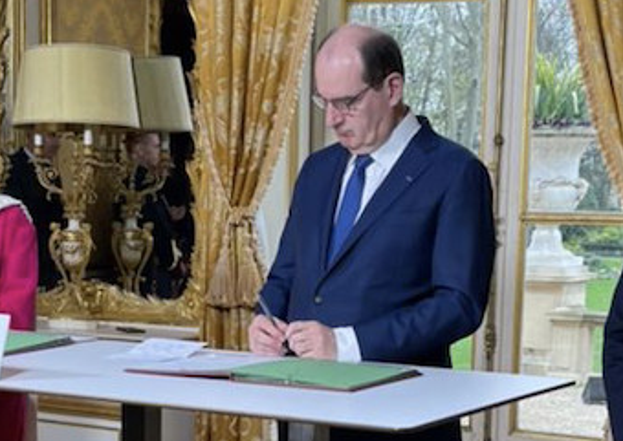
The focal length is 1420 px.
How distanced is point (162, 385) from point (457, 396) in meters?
0.46

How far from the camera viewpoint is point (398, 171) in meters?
2.80

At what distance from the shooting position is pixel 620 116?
12.1 feet

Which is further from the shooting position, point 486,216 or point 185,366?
point 486,216

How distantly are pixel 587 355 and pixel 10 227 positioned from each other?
1928mm

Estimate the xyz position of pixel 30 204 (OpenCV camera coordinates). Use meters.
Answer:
(-0.96, -0.05, 4.83)

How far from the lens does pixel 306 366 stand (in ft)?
7.62

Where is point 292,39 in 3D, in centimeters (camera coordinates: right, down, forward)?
(-6, -53, 418)

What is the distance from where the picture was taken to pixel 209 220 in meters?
4.33

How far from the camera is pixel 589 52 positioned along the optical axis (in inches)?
147

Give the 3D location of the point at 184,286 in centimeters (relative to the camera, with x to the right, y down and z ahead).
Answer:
(-42, 22, 465)

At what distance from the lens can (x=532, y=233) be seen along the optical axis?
14.7ft

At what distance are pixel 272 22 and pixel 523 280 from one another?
113cm

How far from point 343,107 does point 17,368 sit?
803 millimetres

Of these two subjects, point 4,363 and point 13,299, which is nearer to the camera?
point 4,363

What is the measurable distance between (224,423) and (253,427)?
9 centimetres

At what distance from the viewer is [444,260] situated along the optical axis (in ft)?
9.05

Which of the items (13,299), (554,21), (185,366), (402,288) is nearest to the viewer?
(185,366)

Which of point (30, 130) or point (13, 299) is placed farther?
point (30, 130)

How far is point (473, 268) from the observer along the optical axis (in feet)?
9.00

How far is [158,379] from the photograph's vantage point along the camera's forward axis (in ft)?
7.47

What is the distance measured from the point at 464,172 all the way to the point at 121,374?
0.83 metres

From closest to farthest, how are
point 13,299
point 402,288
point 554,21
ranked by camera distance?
point 402,288 → point 13,299 → point 554,21
